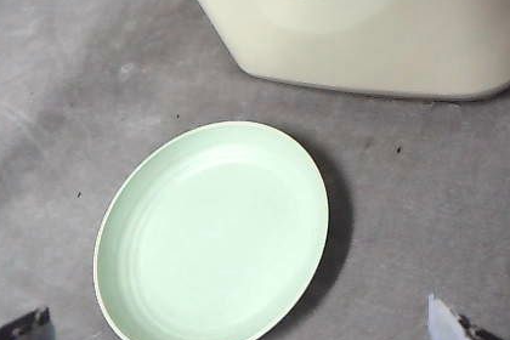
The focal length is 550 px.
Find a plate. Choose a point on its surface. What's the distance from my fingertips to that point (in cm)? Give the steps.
Where the fingertips would meet: at (247, 322), depth: about 13.4 cm
Plate: at (211, 241), depth: about 43.0 cm
Forward = object depth - fingertip depth = 43.0 - 13.4 = 29.6 cm
Right of the fingertips: about -2.8 cm
Down from the fingertips: about -0.7 cm
Total distance = sqrt(forward^2 + right^2 + down^2) = sqrt(29.6^2 + (-2.8)^2 + (-0.7)^2) = 29.7 cm
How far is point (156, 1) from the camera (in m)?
0.605
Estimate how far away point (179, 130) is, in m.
0.507
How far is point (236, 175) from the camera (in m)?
0.448
